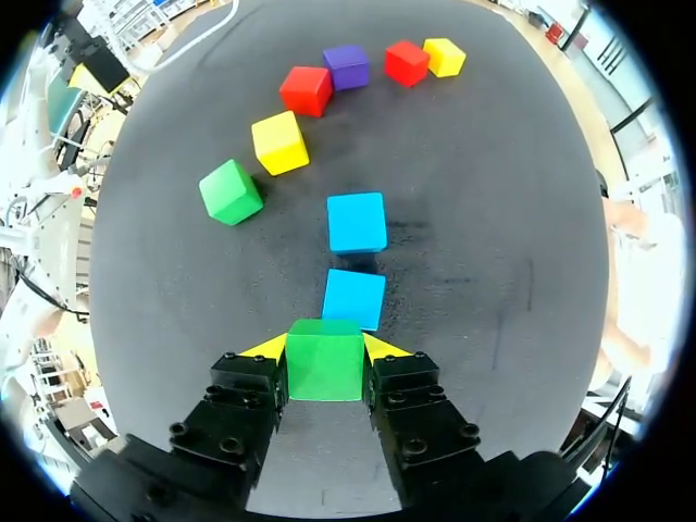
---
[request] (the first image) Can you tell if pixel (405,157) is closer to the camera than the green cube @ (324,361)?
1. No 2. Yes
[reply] 1.
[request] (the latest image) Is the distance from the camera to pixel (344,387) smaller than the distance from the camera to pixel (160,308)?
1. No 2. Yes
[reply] 2.
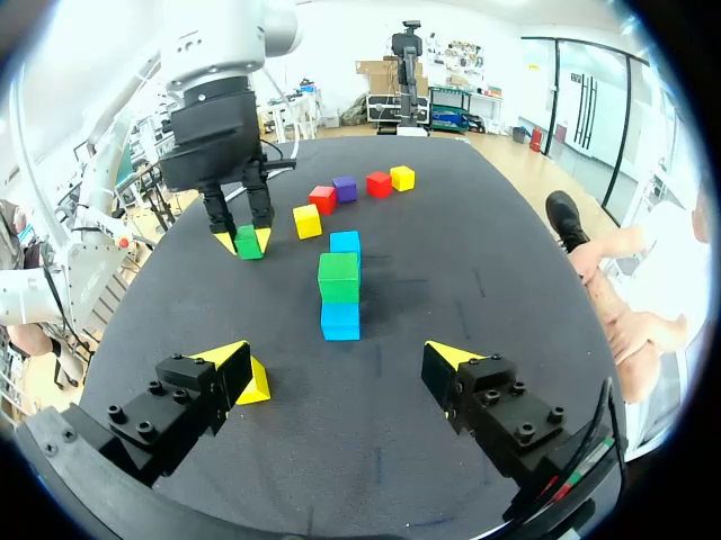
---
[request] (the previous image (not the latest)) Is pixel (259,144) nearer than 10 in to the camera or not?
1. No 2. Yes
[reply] 2.
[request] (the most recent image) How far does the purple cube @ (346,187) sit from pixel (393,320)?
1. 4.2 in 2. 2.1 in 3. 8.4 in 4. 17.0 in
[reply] 3.
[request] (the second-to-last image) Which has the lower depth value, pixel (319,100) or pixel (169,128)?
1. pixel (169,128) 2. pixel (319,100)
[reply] 2.
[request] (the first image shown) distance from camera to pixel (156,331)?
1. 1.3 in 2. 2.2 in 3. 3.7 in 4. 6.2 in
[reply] 4.
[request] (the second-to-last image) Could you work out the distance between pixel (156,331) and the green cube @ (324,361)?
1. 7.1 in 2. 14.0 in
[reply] 1.
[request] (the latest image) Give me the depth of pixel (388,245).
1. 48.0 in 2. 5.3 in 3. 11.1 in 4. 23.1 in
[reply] 3.
